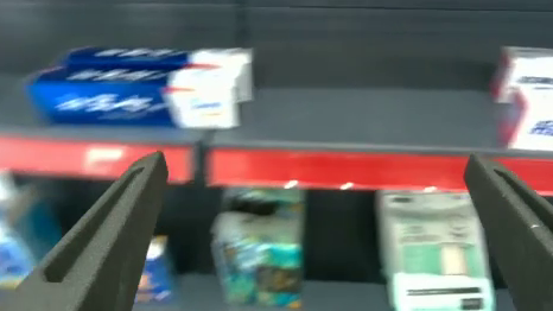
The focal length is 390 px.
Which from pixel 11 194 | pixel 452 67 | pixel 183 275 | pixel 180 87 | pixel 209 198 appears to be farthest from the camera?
pixel 209 198

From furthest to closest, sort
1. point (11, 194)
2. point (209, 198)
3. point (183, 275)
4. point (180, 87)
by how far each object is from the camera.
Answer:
1. point (209, 198)
2. point (183, 275)
3. point (11, 194)
4. point (180, 87)

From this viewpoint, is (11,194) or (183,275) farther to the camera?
(183,275)

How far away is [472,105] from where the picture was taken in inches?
19.37

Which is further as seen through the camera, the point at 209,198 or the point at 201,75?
the point at 209,198

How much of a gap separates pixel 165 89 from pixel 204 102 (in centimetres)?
4.4

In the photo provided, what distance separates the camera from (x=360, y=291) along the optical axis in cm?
73.3

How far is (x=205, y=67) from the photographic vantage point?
18.66 inches

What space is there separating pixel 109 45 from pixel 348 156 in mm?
487

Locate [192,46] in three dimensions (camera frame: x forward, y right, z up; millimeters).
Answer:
(677, -139, 182)

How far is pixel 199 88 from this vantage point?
0.435m

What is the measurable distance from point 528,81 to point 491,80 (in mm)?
78

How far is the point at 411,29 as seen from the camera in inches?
24.68

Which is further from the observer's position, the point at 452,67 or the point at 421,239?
the point at 421,239

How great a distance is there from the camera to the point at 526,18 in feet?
1.972

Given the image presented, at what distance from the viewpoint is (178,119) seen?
46.0 centimetres

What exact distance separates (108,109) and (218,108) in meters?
0.128

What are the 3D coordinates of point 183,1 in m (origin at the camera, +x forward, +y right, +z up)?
(0.639, -0.146, 0.242)

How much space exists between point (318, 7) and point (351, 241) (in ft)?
1.567

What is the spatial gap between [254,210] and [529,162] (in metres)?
0.397

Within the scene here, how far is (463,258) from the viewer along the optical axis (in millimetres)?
686

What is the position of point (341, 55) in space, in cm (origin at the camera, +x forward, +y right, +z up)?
(60.8, 10.1, 15.3)

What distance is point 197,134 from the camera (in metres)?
0.455
